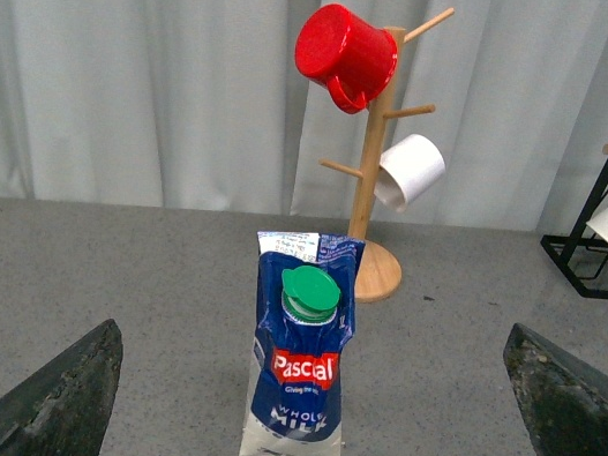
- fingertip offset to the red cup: right: 5.9 cm, up: 2.0 cm, forward: 34.3 cm
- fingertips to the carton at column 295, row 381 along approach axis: 10.4 cm
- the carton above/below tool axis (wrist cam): down: 11.9 cm
